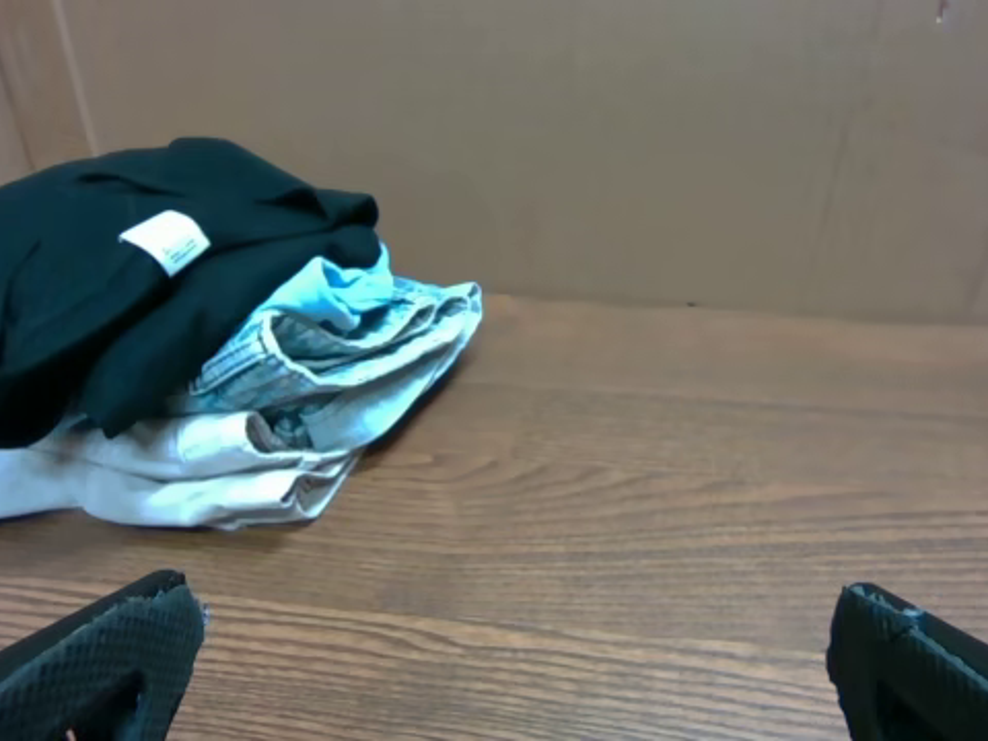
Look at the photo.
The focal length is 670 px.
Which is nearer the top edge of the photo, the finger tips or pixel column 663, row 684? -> The finger tips.
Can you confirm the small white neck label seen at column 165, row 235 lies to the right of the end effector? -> Nope.
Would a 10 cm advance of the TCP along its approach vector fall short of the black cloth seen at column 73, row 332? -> Yep.
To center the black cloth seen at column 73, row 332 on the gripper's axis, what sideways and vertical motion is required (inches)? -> 7.4 to the left / 1.4 down
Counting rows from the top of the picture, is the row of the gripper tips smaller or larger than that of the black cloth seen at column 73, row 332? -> Larger.
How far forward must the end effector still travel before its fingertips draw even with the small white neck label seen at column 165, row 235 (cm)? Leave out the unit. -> 24.0
